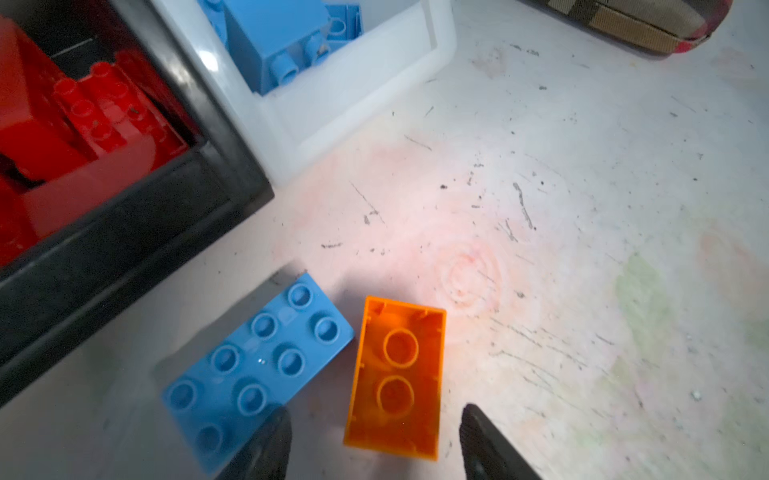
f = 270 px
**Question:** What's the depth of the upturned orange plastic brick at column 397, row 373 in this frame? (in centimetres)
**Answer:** 9.8 centimetres

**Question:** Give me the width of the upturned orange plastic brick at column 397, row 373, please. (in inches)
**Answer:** 1.2 inches

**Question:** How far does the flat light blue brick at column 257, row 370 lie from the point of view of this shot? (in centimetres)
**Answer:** 9.5 centimetres

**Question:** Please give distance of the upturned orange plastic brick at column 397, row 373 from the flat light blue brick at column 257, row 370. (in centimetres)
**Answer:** 5.0 centimetres

